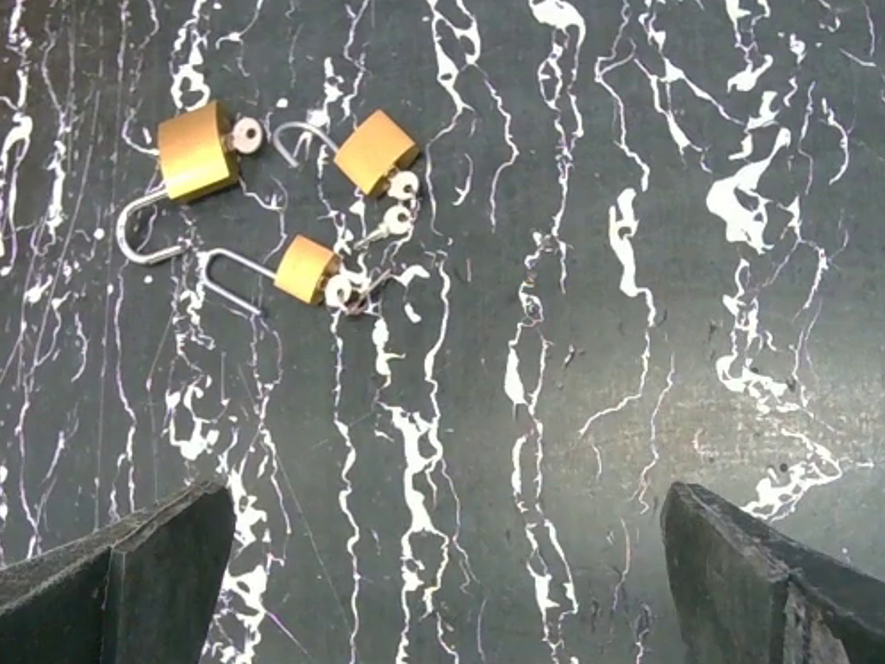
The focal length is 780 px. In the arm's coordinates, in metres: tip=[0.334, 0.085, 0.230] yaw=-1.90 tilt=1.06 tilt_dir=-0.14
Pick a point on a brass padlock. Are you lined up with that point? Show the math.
Brass padlock: at (379, 150)
Where the gripper would land if it went straight down: (608, 518)
Offset right in the picture ~ -0.110 m
Offset up in the picture ~ 0.189 m
Picture right, in the arm's axes = (cos(yaw), sin(yaw)) = (cos(-1.90), sin(-1.90)) = (-0.323, -0.946)
Picture up, in the arm's axes = (-sin(yaw), cos(yaw)) = (0.946, -0.323)
Move = offset right * picture right + offset up * picture up = -0.110 * (-0.323, -0.946) + 0.189 * (0.946, -0.323) = (0.214, 0.043) m
New position = tip + move = (0.334, 0.085) + (0.214, 0.043) = (0.548, 0.128) m
Distance to move = sqrt(0.214**2 + 0.043**2) = 0.218 m
Lined up (within 0.02 m)? 0.218 >= 0.02, so no
